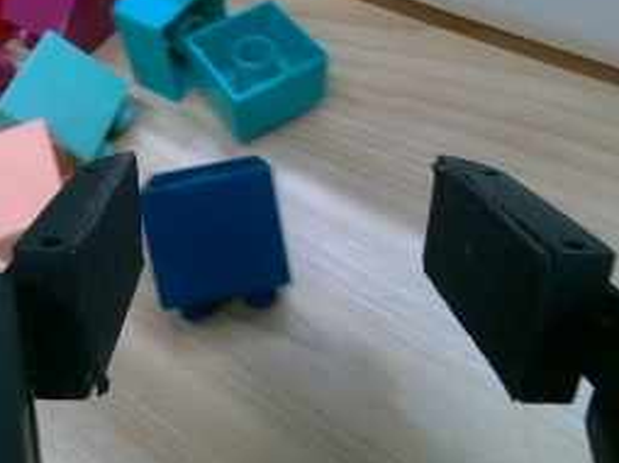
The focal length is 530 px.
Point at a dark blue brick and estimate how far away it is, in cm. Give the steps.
Position in the image: (213, 232)
Opposite edges: (201, 167), (227, 301)
Size in the image = sqrt((227 - 201)^2 + (301 - 167)^2) = 136 px
Physical size: about 3.2 cm
Depth = focal length * physical size / size in the image = 530 * 3.2 / 136 = 12.5 cm
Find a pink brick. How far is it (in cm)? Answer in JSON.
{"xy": [15, 176], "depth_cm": 12.4}
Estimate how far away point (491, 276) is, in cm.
7.9
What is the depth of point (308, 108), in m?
0.17
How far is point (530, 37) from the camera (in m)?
0.17
